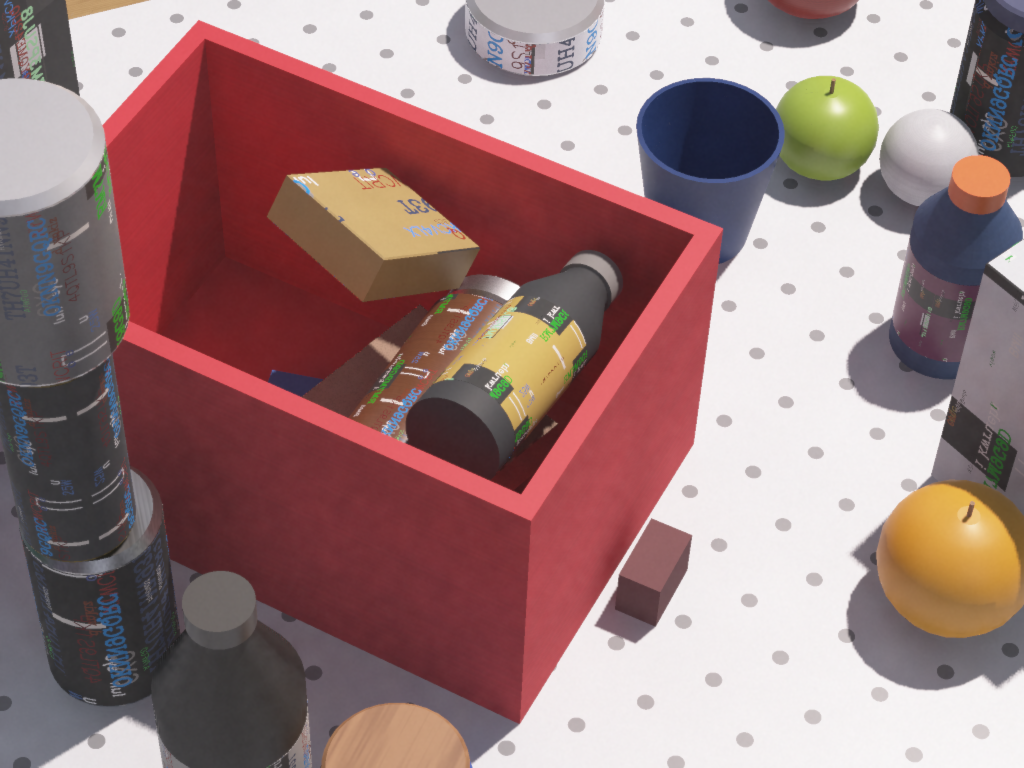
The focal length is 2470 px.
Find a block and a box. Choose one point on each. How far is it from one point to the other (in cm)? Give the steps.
Block: pixel (653, 572), depth ≈ 123.8 cm
Box: pixel (372, 233), depth ≈ 118.9 cm
Offset in the image plane ≈ 21.6 cm
Depth offset = 123.8 - 118.9 = 4.9 cm
Distance = √(offset in the image plane² + depth offset²) = √(21.6² + 4.9²) = 22.1 cm
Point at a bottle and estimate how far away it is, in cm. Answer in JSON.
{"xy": [950, 265], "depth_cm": 129.4}
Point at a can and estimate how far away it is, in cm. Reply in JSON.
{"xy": [69, 465], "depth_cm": 106.3}
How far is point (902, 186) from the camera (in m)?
1.417
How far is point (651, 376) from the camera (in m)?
1.183
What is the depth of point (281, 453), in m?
1.147
